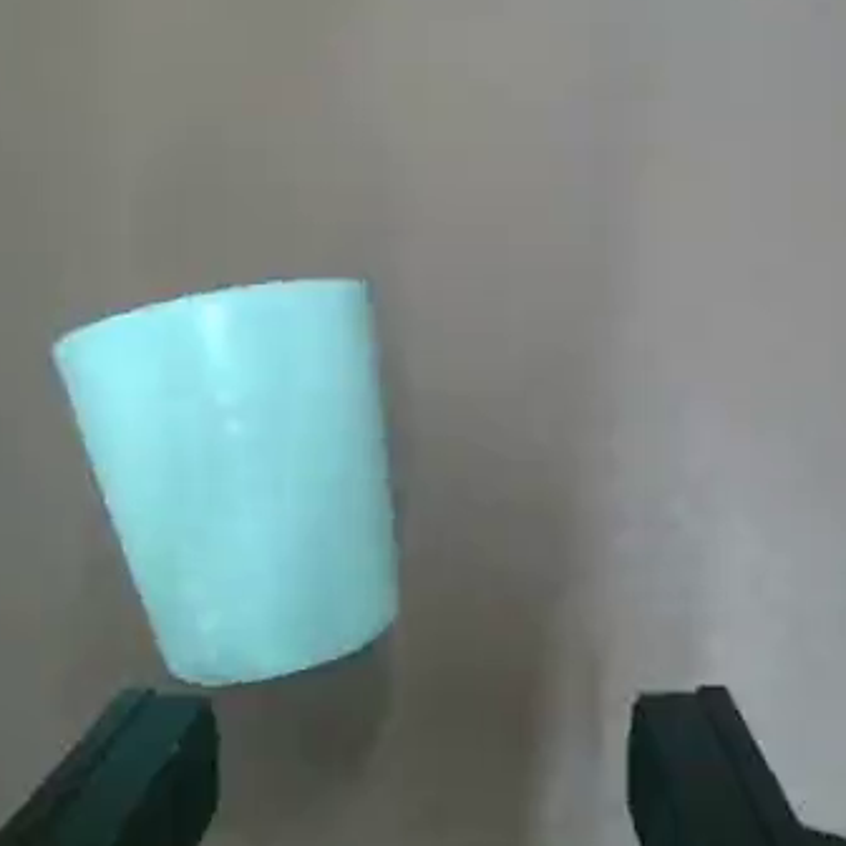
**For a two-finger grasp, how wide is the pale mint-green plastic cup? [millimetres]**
64 mm

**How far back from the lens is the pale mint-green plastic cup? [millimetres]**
211 mm

